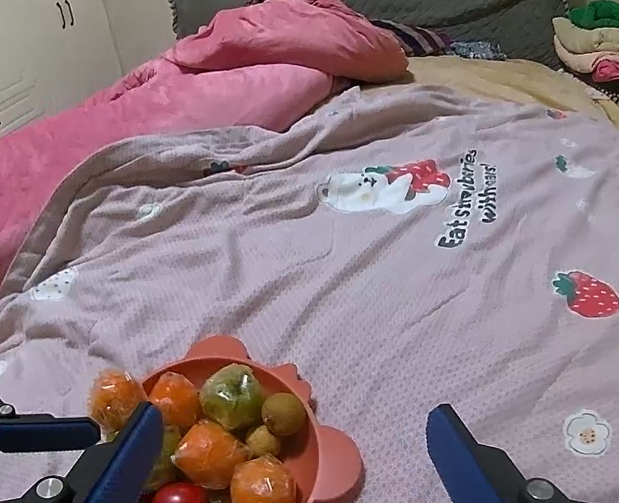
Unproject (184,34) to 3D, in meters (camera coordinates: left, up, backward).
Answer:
(0.716, 1.322, -1.985)

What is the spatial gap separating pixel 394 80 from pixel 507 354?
3.116 feet

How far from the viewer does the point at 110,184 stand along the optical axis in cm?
43.8

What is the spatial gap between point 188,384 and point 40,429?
0.383ft

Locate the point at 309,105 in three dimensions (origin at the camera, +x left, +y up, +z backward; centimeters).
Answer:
(-0.1, 31.1, -78.9)

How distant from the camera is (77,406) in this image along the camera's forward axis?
249 millimetres

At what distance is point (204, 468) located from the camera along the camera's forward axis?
0.185 m

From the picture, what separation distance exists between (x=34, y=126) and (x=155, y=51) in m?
2.256

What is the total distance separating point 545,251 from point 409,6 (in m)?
1.738

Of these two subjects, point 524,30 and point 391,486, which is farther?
point 524,30

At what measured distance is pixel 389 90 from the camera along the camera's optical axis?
0.896m

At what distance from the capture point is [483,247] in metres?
0.341

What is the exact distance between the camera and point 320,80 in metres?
0.838

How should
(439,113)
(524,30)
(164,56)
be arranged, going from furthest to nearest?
1. (524,30)
2. (164,56)
3. (439,113)

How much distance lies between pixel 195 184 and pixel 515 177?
41.3cm

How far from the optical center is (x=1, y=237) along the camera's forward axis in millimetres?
366

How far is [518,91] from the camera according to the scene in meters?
0.890

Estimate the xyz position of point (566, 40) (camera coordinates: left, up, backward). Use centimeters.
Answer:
(-111.5, 97.4, -124.8)

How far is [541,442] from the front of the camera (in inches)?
7.09

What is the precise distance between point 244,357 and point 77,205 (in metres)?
0.305

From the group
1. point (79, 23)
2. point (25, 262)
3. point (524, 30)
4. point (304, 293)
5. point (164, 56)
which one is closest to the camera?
point (304, 293)

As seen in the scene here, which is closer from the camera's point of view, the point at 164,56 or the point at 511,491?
the point at 511,491

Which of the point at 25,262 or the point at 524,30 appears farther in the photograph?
the point at 524,30
